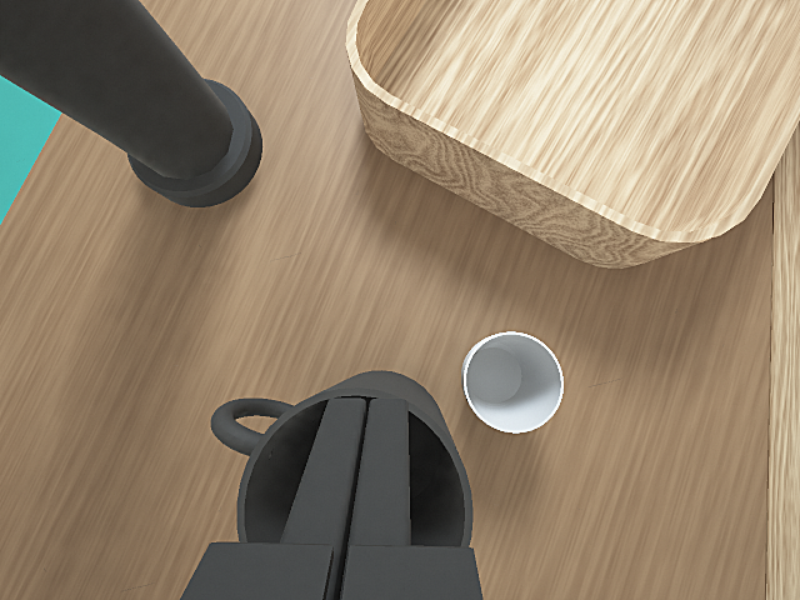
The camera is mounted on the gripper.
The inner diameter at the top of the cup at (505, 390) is 0.05 metres.
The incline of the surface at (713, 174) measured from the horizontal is 90°.
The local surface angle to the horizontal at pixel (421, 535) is 90°.
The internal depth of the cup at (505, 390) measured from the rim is 0.04 metres.
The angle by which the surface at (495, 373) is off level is 0°.
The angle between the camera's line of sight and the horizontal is 82°.
